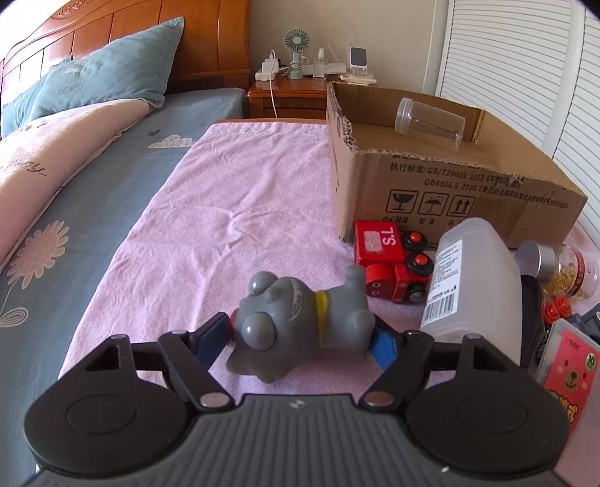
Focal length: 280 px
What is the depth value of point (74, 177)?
0.459 meters
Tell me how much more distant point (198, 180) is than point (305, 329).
0.155 meters
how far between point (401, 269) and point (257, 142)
0.256 meters
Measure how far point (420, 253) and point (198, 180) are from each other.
0.227 meters
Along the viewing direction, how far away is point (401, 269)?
0.158 meters
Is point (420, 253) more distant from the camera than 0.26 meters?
No
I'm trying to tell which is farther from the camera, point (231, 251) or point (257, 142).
Point (257, 142)
